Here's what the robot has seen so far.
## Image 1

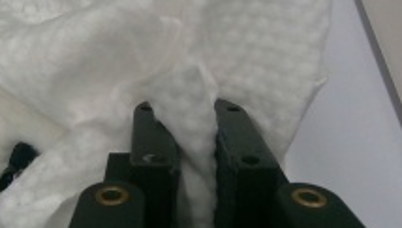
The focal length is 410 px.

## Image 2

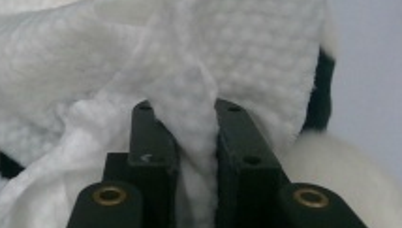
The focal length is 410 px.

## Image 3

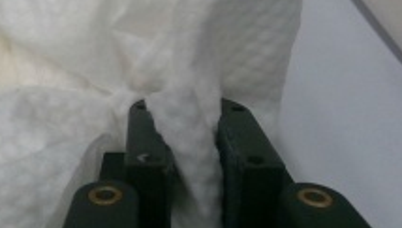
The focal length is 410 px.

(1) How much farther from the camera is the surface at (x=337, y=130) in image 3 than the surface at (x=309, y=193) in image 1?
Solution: 14cm
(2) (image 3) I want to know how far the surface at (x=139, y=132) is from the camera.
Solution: 9cm
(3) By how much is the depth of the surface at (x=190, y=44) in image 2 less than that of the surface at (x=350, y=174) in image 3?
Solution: 10cm
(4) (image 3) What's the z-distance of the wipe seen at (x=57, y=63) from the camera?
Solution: 10cm
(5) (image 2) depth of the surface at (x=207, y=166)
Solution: 9cm
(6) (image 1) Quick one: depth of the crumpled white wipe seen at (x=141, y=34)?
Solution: 10cm
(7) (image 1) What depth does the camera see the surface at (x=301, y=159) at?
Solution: 26cm
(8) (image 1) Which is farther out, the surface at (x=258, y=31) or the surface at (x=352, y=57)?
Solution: the surface at (x=352, y=57)
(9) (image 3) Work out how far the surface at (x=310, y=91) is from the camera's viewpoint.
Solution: 22cm
